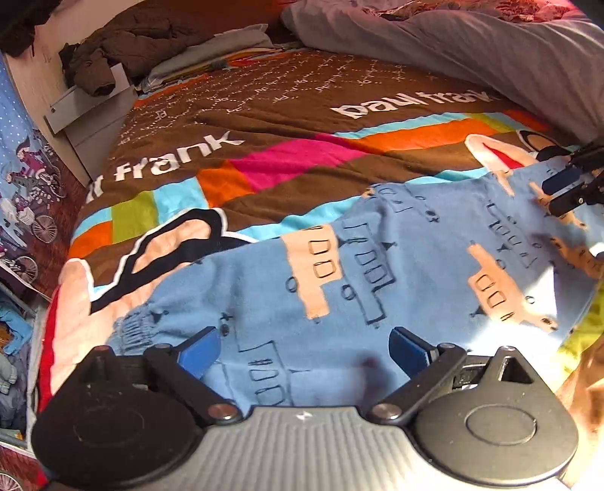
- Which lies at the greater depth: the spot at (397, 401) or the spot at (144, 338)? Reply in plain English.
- As for the spot at (397, 401) and the spot at (144, 338), the farther away is the spot at (144, 338).
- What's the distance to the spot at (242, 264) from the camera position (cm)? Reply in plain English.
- The depth at the spot at (242, 264) is 17.5 cm.
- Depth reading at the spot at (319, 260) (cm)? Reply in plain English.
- The z-distance from the camera to the spot at (319, 260) is 19.1 cm.
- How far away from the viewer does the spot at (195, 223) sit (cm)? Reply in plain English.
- The z-distance from the camera to the spot at (195, 223) is 27.0 cm.
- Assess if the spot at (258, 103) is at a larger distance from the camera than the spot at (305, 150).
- yes
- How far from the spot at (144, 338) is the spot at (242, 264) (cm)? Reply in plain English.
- The spot at (144, 338) lies at a distance from the spot at (242, 264) of about 7.7 cm.
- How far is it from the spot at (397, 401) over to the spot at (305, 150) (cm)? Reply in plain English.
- Straight-line distance, the spot at (397, 401) to the spot at (305, 150): 33.2 cm.
